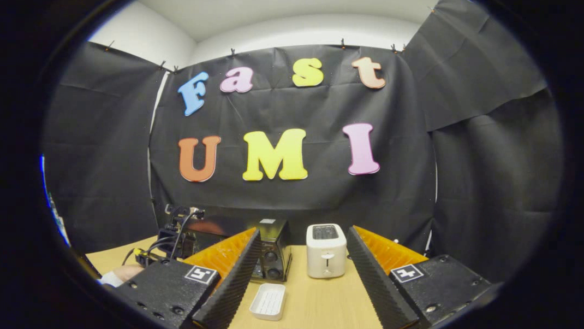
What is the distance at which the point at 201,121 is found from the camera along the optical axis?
978mm

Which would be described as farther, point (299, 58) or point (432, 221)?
point (299, 58)

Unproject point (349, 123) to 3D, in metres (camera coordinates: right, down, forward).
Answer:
(0.303, -0.248, 0.875)

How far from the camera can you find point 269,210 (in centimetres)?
87.7

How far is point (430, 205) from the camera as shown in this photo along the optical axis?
0.711m

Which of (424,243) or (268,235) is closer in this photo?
(268,235)

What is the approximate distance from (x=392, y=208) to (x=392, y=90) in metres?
0.750

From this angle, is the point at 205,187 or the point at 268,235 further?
the point at 205,187

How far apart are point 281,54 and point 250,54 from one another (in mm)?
229

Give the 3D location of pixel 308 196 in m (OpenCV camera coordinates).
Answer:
(0.082, 0.181, 0.857)

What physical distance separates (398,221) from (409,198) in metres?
0.149

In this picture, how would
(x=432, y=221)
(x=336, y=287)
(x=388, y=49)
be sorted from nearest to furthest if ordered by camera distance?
(x=336, y=287) < (x=432, y=221) < (x=388, y=49)

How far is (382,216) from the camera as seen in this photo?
0.779 meters

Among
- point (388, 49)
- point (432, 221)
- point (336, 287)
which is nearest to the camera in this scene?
point (336, 287)

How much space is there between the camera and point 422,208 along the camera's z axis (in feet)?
2.375

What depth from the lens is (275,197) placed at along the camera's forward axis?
884mm

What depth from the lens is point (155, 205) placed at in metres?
0.921

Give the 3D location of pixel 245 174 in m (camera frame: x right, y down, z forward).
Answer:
(-0.249, 0.062, 0.923)

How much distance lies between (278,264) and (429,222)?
851 mm

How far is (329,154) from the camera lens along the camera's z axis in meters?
0.867

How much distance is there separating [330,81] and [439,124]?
69.1 centimetres

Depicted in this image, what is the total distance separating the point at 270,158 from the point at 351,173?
1.388ft

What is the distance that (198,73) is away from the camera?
1.012 metres
